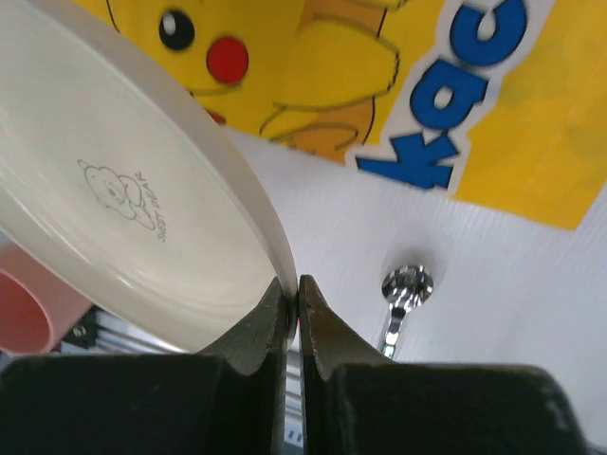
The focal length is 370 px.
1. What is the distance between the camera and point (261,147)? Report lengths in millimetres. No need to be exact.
301 mm
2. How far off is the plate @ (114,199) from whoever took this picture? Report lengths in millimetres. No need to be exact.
173 mm
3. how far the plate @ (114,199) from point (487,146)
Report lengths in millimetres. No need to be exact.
241 mm
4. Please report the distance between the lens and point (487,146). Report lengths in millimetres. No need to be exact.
262 mm
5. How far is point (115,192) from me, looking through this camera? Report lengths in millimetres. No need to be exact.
168 mm
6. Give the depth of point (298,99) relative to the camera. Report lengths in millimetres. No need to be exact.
276 mm
